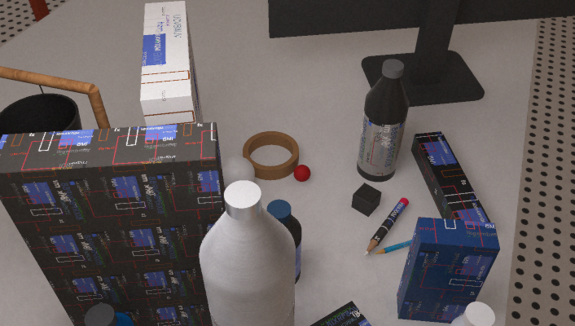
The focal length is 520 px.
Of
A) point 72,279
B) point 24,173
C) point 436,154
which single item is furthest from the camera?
point 436,154

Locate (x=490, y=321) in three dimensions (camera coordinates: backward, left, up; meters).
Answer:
(-0.533, -0.209, -0.163)

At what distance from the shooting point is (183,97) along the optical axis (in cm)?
56.3

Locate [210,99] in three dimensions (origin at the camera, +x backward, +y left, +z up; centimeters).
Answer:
(-101.0, 14.9, 12.3)

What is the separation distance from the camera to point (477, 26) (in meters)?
1.21

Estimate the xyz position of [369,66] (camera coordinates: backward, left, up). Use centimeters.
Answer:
(-107.4, -17.1, 20.1)

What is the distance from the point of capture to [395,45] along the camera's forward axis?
1149mm

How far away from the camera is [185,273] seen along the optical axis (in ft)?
1.91

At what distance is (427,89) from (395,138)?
275 millimetres

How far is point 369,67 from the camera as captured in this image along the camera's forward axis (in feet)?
3.52

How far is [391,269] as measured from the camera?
740 mm

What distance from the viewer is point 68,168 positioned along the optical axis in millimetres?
454

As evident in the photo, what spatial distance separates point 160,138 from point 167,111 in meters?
0.10

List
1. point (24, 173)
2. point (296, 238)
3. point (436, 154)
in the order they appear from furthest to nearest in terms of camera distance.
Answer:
point (436, 154)
point (296, 238)
point (24, 173)

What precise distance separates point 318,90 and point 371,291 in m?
0.45

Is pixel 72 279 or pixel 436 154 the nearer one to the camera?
pixel 72 279

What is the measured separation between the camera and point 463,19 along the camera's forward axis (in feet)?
3.17

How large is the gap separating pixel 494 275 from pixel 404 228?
0.467ft

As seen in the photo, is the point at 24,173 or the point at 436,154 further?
the point at 436,154

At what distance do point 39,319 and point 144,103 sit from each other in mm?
340

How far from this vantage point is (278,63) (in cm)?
109.6

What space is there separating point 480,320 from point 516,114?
0.57 meters
